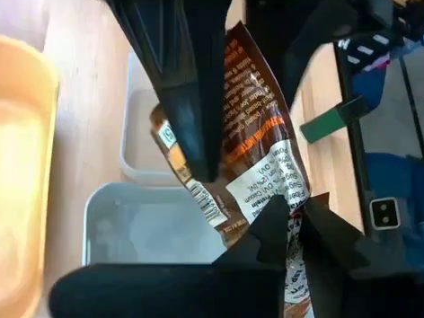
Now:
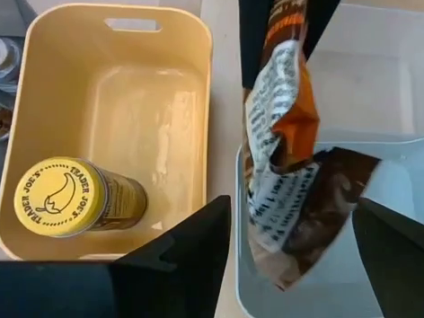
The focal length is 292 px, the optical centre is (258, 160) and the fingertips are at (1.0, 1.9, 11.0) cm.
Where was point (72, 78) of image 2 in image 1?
out of view
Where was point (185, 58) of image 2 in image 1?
[17, 90]
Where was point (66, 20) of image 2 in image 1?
out of view
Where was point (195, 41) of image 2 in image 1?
[33, 77]
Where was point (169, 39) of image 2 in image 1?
out of view
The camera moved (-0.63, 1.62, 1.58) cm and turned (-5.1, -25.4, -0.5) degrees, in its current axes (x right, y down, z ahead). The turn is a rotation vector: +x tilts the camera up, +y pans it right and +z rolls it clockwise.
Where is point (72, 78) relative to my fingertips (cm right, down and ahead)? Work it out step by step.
Same point in image 1: out of view, so can't triangulate
Depth by eye ≈ 27.2 cm
Right of the camera ≈ -17.6 cm
Down from the camera ≈ -7.7 cm
From the fingertips = (right, down, depth) − fingertips = (-17.6, -7.7, 27.2) − (1.0, 1.9, 11.0) = (-18.6, -9.6, 16.2) cm
Would closing now pinch that exact spot? no
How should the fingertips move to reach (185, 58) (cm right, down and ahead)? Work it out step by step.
Same point in image 1: (17, 90)
Lens distortion: small
Without the rotation = (17, 90) rotated by (5.1, 25.4, 0.5) degrees = (182, 78)
Parallax in y = 78 − 58 = 20 px
Pixels from centre = 78 − 160 = -82 px
Depth = (focal length × move down − pixels from centre × move ahead) / parallax = (292 × 1.62 − (-82) × 1.58) / 20 = (473.04 − (-129.56)) / 20 = 602.6 / 20 = 30.1 cm
Right of the camera = (x − centre x) × depth / focal length = (185 − 258) × 30.1 / 292 = -7.5 cm
Down from the camera = (y − centre y) × depth / focal length = (58 − 160) × 30.1 / 292 = -10.5 cm
From the fingertips = (right, down, depth) − fingertips = (-7.5, -10.5, 30.1) − (1.0, 1.9, 11.0) = (-8.5, -12.4, 19.1) cm
Would closing now pinch that exact spot? no
